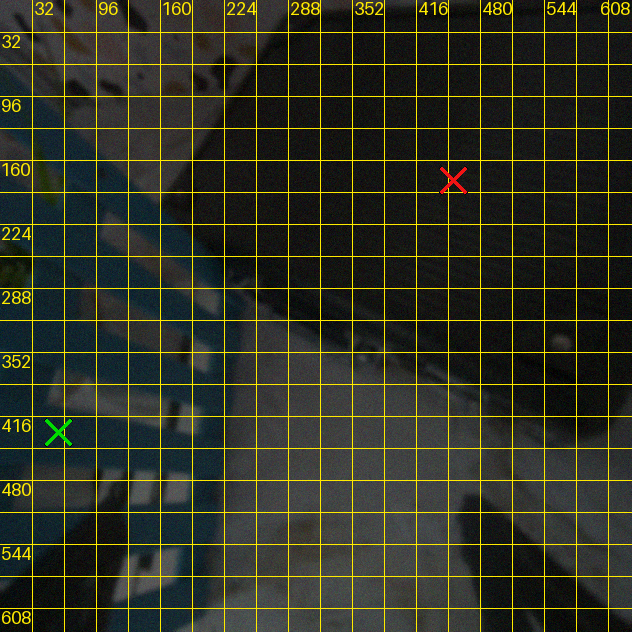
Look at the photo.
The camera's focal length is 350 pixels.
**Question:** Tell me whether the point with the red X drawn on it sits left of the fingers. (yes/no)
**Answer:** No.

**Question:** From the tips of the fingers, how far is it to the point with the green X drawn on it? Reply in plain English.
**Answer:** The point with the green X drawn on it sits 11.0 cm from the gripper's fingertips.

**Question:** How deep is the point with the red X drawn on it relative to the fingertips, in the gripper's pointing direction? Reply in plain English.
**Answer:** The axial distance from the jaws to the point with the red X drawn on it is 12.6 cm.

